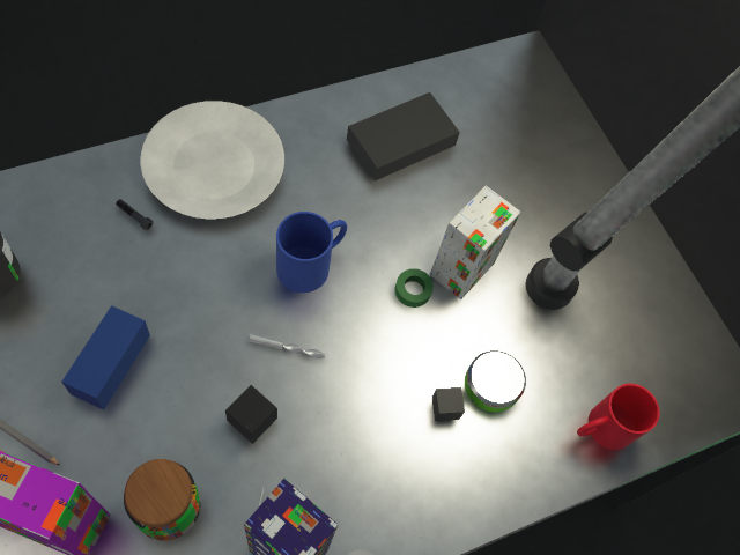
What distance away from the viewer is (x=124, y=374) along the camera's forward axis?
45.04 inches

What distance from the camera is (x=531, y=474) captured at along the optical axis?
45.21 inches

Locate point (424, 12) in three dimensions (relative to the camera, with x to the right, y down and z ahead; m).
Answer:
(0.166, -0.800, 2.466)

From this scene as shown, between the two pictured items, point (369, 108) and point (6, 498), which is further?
point (369, 108)

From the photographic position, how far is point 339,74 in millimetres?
2326

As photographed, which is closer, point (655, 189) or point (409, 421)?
point (655, 189)

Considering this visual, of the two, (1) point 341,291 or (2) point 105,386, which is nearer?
(2) point 105,386

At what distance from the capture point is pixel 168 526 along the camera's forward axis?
3.252 ft

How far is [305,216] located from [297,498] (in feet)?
1.442

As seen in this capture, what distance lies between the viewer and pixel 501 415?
1182 mm

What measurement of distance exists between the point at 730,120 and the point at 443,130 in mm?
597

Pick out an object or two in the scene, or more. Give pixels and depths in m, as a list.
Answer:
- can (495, 380): 1.168 m
- bolt (135, 215): 1.249 m

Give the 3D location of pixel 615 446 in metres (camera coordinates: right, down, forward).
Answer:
(0.350, 0.241, 1.164)

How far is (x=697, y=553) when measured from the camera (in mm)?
1827

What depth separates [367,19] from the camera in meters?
2.429

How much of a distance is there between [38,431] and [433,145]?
735mm

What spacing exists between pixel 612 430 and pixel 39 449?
77.3 centimetres

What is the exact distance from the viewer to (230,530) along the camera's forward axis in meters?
1.074
